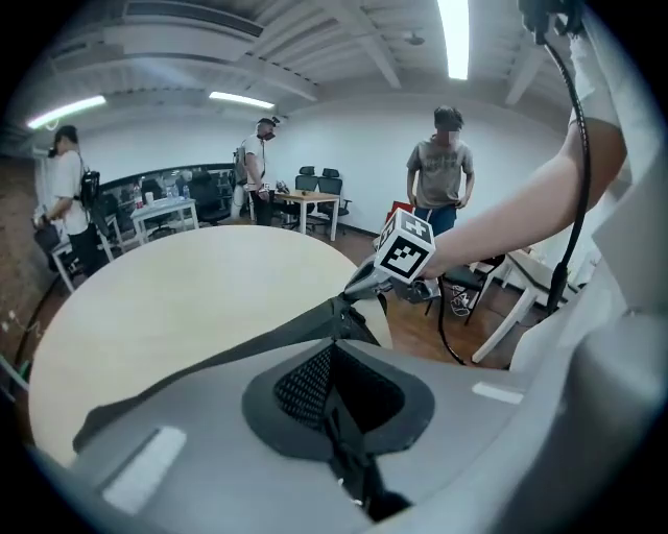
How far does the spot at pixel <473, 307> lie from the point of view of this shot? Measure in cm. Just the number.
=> 114.5
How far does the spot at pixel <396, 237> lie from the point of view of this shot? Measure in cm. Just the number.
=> 20.6
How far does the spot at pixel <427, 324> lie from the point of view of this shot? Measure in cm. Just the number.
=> 119.5
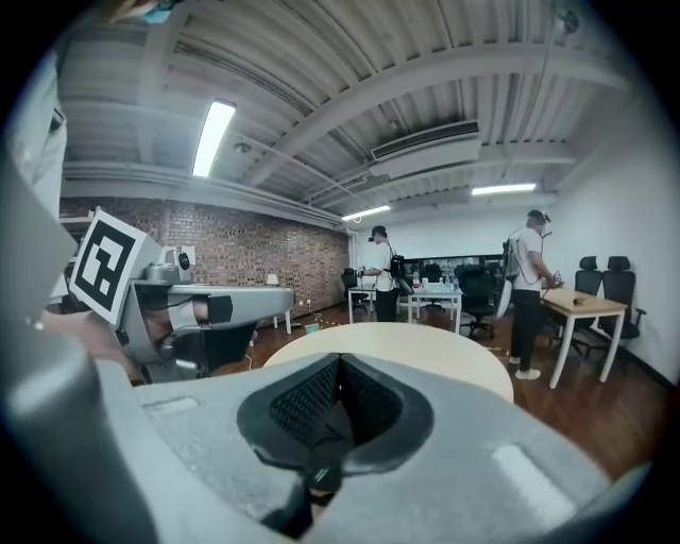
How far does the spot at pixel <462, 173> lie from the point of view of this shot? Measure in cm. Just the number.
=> 251.1
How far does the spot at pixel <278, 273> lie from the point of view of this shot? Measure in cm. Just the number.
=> 326.6
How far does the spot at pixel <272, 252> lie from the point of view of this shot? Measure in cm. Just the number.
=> 314.8
